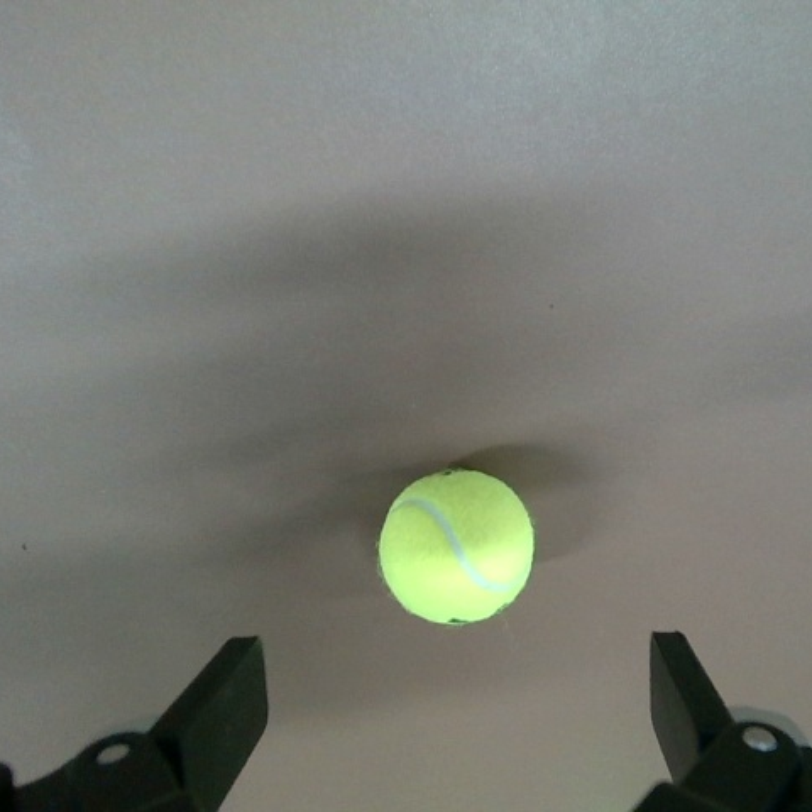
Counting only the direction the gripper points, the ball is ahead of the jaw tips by 103 millimetres.
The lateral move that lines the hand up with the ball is 6 millimetres left.
